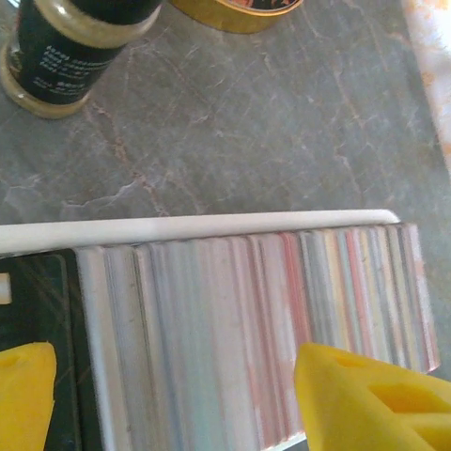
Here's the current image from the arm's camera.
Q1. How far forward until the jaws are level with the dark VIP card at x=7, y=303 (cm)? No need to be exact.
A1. 3

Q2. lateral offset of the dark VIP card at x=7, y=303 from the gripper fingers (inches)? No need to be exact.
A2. 2 to the left

